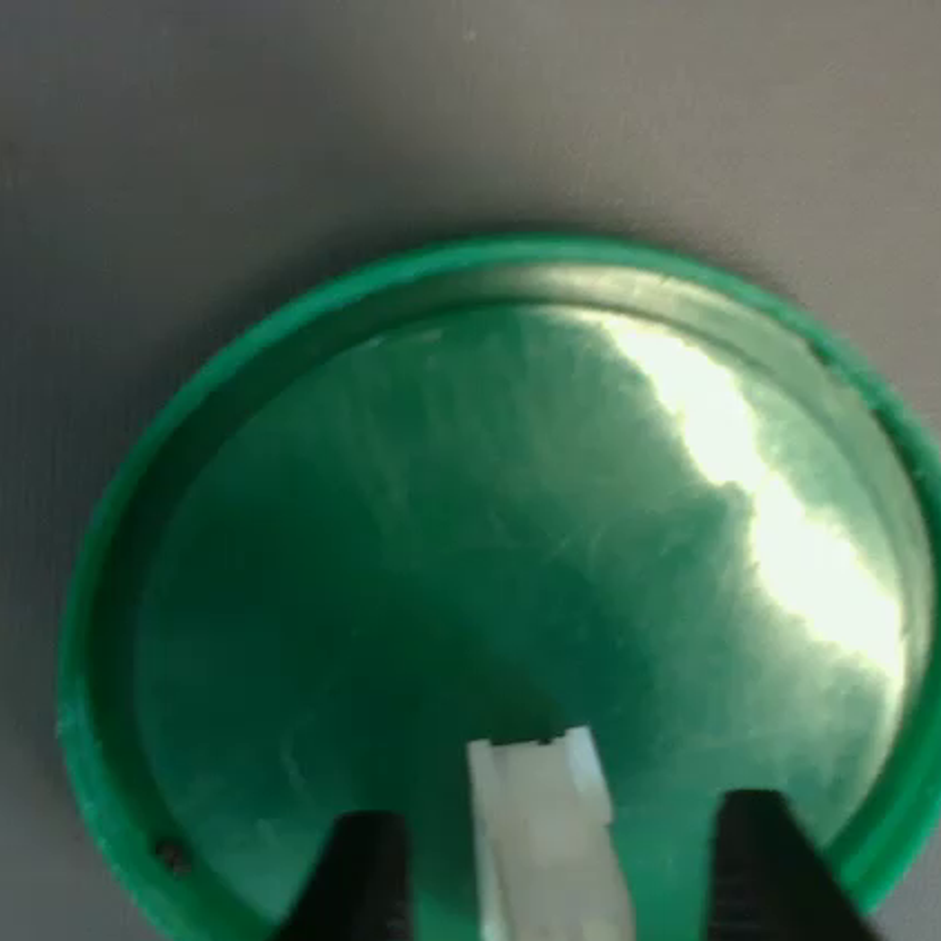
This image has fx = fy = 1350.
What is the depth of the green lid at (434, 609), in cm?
13.6
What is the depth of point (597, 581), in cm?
13.0
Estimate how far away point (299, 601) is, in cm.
12.8
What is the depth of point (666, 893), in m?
0.146
